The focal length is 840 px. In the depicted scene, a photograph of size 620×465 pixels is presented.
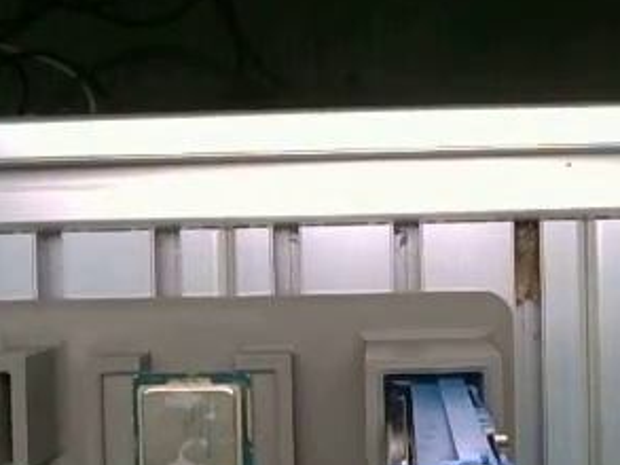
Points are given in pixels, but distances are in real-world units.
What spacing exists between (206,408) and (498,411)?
89 mm

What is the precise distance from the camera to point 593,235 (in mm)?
271

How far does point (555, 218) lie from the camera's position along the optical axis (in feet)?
0.892

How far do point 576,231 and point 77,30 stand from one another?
99.0cm

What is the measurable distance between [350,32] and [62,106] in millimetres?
396

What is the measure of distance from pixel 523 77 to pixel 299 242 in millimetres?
865

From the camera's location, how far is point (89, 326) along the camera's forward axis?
0.276 m

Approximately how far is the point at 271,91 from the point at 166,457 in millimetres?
881

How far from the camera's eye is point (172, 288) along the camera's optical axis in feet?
0.930

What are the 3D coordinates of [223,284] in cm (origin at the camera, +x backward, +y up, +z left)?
(-28.0, -1.7, 2.8)

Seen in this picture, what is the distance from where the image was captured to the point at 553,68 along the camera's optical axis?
1067mm

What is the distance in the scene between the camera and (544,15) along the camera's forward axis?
3.495ft

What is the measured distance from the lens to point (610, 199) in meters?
0.269

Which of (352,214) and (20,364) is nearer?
(20,364)

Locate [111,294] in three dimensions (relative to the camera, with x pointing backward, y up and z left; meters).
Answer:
(-0.284, -0.021, 0.065)

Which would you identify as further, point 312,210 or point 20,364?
point 312,210

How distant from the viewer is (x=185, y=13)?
1.118 metres

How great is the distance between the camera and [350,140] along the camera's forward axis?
27.5 cm

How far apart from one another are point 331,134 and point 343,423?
0.308ft

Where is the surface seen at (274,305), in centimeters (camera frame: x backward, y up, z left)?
(-27.2, -2.4, 1.1)
